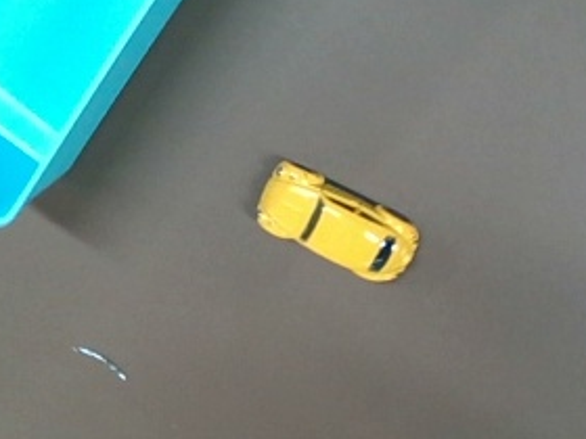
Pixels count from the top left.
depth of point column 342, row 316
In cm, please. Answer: about 56.4 centimetres
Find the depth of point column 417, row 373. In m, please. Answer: about 0.568 metres
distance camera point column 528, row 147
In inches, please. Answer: about 20.7 inches
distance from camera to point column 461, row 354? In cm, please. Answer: about 56.2 centimetres
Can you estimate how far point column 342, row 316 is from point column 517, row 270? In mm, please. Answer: about 124 millimetres
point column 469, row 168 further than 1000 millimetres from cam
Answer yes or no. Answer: no
